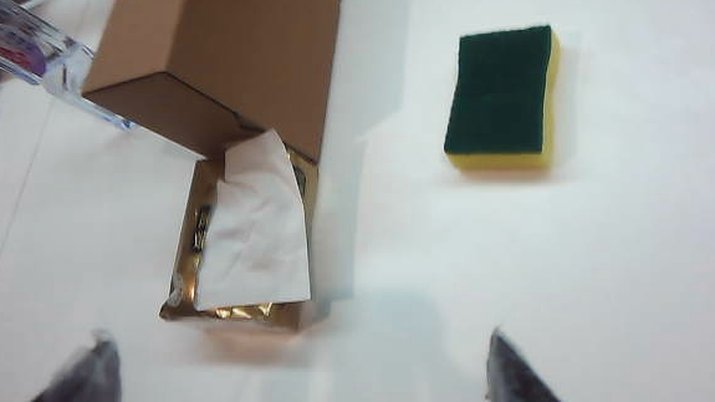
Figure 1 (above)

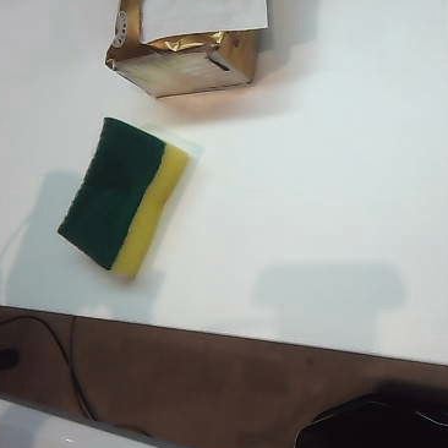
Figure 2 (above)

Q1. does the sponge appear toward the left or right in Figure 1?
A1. right

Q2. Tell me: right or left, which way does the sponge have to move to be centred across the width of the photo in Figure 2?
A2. right

